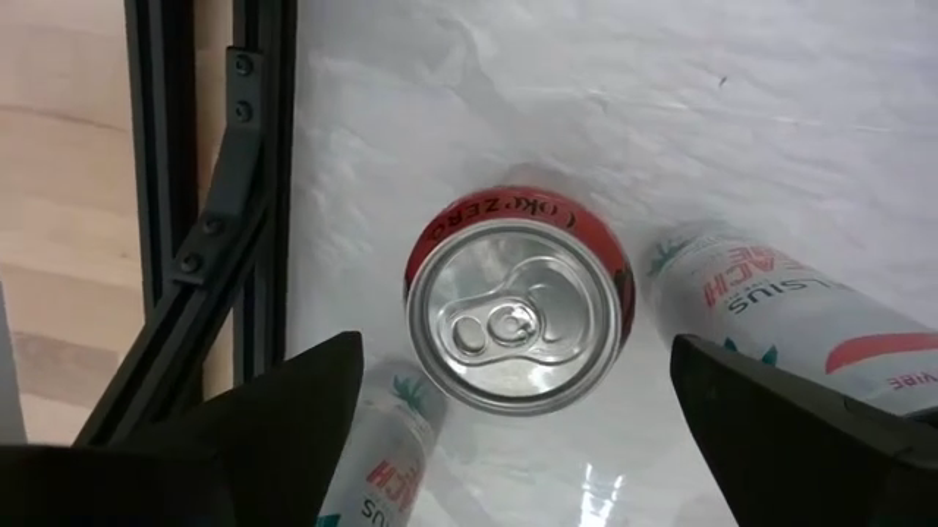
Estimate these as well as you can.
The alignment correction needed for the red-topped can @ (519, 297) in the tool frame is 1mm right and 9mm up.
Moving straight along its axis, the tool tip reaches the level of the red-topped can @ (519, 297) after 9mm.
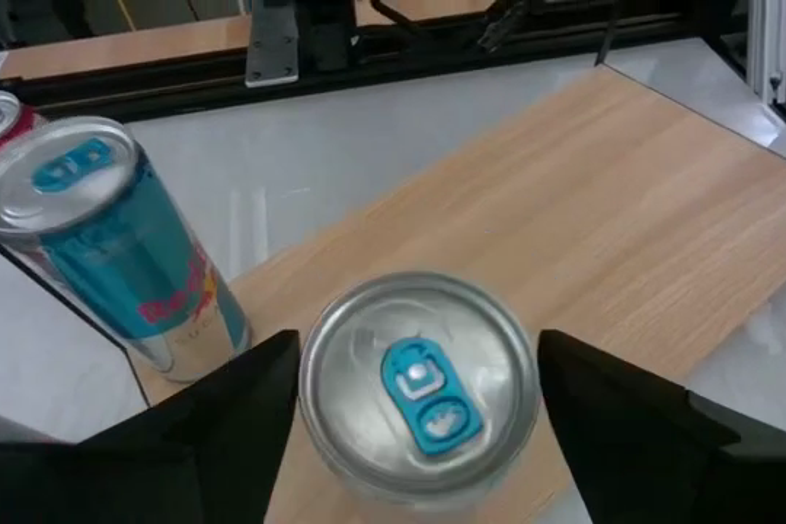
The alignment correction needed for the blue-and-silver can @ (108, 235) in the tool frame is 93mm left and 14mm up.
Moving straight along its axis, the tool tip reaches the level of the blue-and-silver can @ (108, 235) after 45mm.
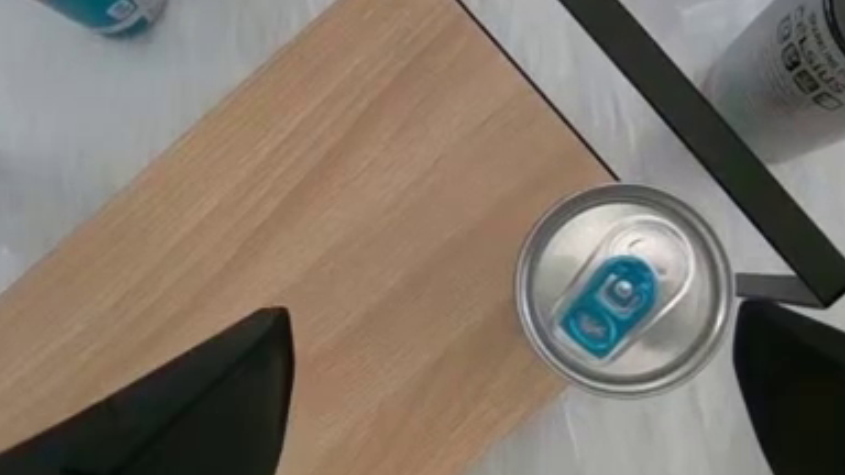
Moving straight along its axis, the tool tip reaches the level of the blue-tabbed can @ (623, 293) after 53mm.
